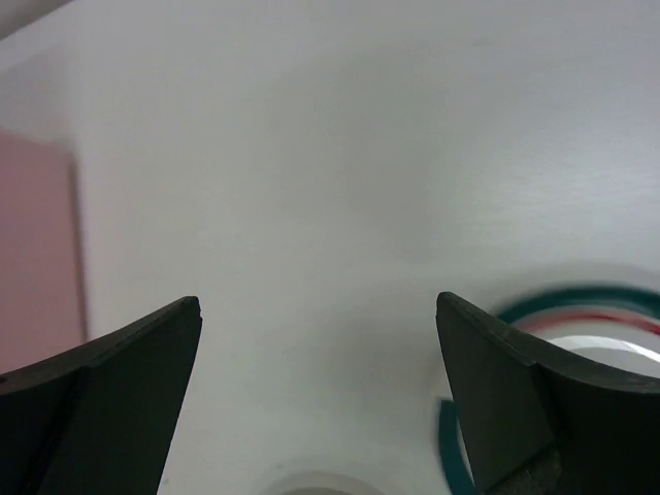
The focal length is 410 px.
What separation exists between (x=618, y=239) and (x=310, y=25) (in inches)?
9.93

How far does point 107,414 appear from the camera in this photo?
0.09 meters

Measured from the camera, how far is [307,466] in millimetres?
302

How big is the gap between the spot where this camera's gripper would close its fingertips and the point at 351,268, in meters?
0.14

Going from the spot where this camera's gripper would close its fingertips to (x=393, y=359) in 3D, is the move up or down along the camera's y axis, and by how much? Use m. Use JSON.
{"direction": "down", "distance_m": 0.054}

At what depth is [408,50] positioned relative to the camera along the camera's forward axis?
10.70 inches

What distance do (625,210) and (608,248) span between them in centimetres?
2.2

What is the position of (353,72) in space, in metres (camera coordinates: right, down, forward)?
(0.015, -0.127, 0.289)

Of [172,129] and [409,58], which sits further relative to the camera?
[172,129]

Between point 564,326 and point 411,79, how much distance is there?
18.0 cm

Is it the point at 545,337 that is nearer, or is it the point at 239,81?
the point at 545,337

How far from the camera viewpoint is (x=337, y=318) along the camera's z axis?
0.961ft

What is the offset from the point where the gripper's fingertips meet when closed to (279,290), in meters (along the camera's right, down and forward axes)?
(-0.035, 0.011, 0.165)

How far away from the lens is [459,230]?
0.842ft

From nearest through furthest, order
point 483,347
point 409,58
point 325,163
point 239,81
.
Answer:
point 483,347 < point 409,58 < point 325,163 < point 239,81

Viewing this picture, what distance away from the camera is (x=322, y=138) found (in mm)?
300

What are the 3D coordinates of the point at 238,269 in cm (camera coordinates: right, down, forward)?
(-7.6, 1.6, 33.1)

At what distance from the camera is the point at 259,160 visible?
324 millimetres

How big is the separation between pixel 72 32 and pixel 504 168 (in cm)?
46.2

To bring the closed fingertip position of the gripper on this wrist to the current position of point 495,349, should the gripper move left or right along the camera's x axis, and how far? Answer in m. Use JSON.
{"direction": "right", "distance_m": 0.043}

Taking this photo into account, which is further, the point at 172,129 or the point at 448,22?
the point at 172,129

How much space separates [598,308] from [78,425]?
245 mm

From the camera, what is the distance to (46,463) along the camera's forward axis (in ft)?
0.23

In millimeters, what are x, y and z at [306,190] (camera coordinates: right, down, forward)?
(-19, -45, 305)

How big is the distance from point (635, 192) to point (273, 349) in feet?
0.84

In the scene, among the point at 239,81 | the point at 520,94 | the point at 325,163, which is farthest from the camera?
the point at 239,81

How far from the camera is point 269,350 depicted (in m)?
0.32
